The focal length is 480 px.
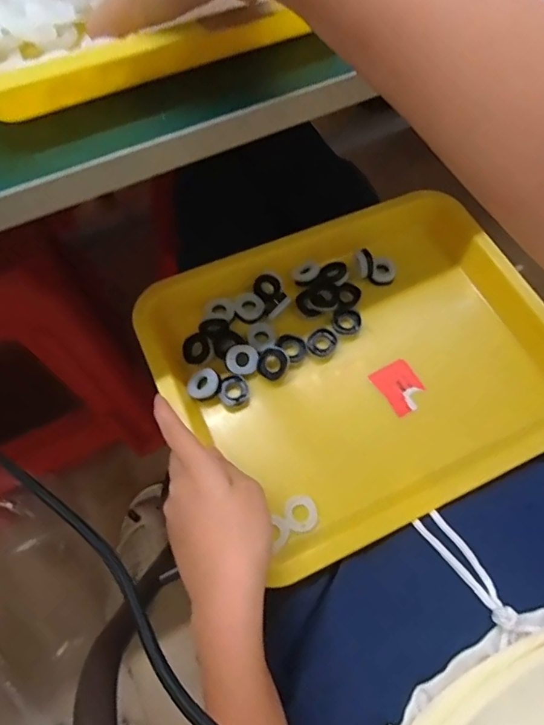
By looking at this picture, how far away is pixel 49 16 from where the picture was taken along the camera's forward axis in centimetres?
28.1

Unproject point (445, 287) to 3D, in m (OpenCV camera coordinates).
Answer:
(0.153, -0.066, 0.419)

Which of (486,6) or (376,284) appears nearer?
(486,6)

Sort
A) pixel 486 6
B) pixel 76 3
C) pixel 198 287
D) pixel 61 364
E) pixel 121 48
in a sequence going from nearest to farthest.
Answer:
pixel 486 6
pixel 121 48
pixel 76 3
pixel 198 287
pixel 61 364

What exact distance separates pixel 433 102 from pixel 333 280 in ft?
0.797

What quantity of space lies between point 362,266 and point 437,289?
70 mm

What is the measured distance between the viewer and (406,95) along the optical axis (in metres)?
0.198

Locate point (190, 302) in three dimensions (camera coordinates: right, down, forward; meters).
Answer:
(-0.072, -0.053, 0.422)

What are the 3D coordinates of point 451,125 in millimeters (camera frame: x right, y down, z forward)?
(71, -95, 190)

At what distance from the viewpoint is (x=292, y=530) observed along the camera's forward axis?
354 millimetres

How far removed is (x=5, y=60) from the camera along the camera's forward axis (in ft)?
0.930

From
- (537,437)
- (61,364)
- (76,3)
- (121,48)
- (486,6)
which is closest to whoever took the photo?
(486,6)

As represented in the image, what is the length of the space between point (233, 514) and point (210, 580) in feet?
0.130

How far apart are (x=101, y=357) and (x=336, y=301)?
1.311 ft

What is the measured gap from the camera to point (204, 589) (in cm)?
28.5

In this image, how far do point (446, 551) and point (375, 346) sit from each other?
0.183m

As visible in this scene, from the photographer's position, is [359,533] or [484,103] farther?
[359,533]

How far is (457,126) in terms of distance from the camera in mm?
188

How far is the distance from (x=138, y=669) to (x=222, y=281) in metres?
0.648

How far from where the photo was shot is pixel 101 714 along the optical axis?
25.8 centimetres

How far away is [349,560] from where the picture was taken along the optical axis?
331mm

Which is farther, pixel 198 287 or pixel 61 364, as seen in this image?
pixel 61 364

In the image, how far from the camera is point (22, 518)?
641 mm
